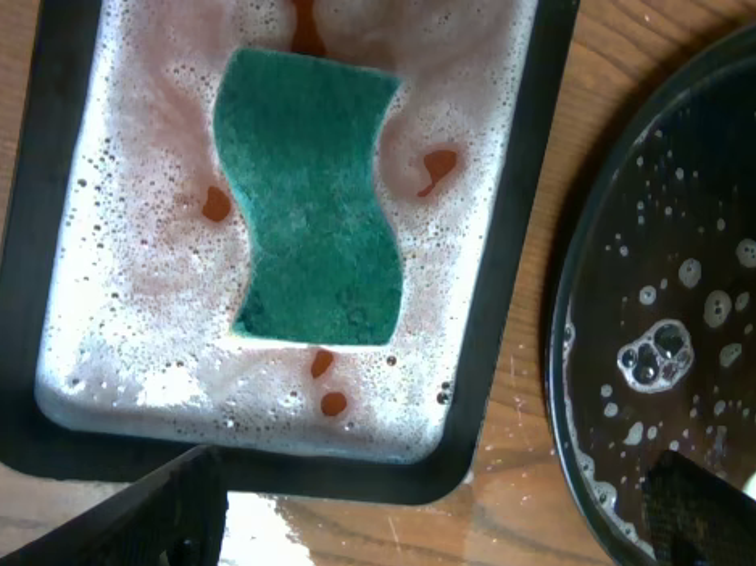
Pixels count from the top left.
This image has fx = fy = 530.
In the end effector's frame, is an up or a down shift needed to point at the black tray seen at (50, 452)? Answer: Go down.
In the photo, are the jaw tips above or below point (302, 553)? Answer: In the photo, the jaw tips are above point (302, 553).
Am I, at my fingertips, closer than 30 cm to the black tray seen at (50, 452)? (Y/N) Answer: Y
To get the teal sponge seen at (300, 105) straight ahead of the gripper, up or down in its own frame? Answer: You'd move up.
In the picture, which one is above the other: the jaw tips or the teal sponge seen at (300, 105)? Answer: The teal sponge seen at (300, 105) appears above the jaw tips in the picture.
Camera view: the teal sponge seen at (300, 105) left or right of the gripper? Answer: For the teal sponge seen at (300, 105), it's left.
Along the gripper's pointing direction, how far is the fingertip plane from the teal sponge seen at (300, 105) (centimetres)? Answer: 14.4 cm or so.
